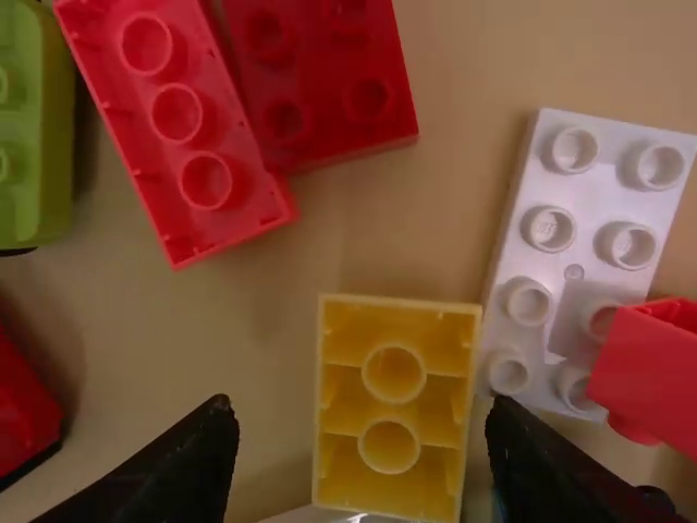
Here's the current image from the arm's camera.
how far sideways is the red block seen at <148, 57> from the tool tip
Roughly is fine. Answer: left 2 in
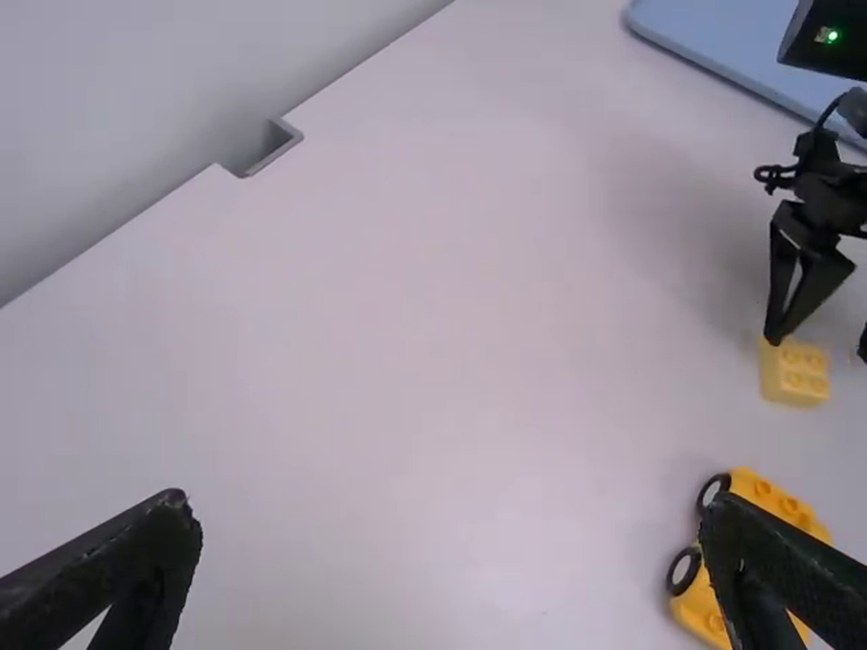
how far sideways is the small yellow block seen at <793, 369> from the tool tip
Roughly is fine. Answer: right 9 in
